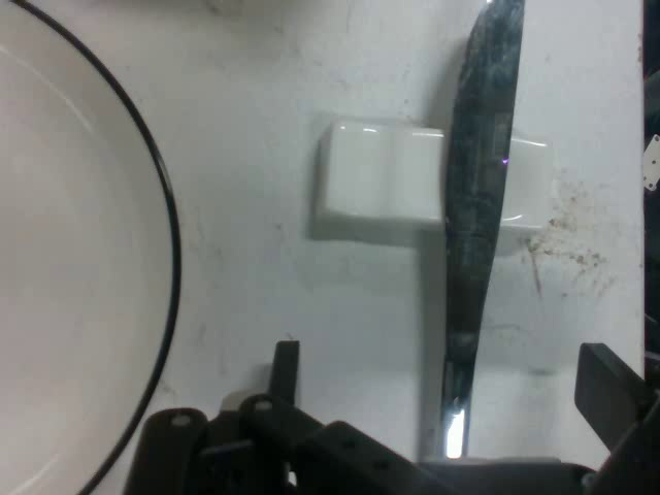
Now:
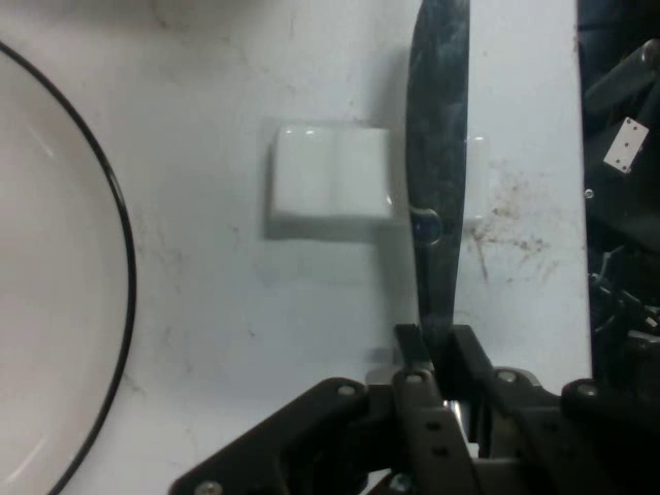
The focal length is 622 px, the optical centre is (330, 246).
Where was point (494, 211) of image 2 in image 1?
[550, 222]
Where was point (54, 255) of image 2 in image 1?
[89, 244]
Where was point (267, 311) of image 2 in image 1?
[308, 315]
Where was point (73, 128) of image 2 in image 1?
[116, 112]
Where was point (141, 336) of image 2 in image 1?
[175, 334]
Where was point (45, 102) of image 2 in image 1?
[89, 84]
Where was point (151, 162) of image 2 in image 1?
[194, 152]
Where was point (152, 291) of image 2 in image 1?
[188, 287]
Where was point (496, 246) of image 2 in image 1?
[551, 259]
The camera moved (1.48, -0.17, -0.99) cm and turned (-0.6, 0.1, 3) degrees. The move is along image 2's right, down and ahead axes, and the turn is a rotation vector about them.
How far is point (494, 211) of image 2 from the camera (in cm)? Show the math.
Same point in image 1: (550, 222)
Lens distortion: small
Without the rotation = (550, 222) rotated by (0.6, -0.1, -3) degrees = (547, 204)
Disparity in x = 547 - 494 = 53 px
Pixels from centre = 547 - 330 = 217 px
Depth = (focal length × move right - pixels from centre × move ahead) / disparity = (622 × 1.48 - 217 × (-0.99)) / 53 = (920.56 - (-214.83)) / 53 = 1135.39 / 53 = 21.4 cm
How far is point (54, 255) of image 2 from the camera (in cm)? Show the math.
Same point in image 1: (89, 244)
Lens distortion: small
Without the rotation = (89, 244) rotated by (0.6, -0.1, -3) degrees = (88, 250)
Disparity in x = 88 - 54 = 34 px
Pixels from centre = 88 - 330 = -242 px
Depth = (focal length × move right - pixels from centre × move ahead) / disparity = (622 × 1.48 - (-242) × (-0.99)) / 34 = (920.56 - 239.58) / 34 = 680.98 / 34 = 20.0 cm
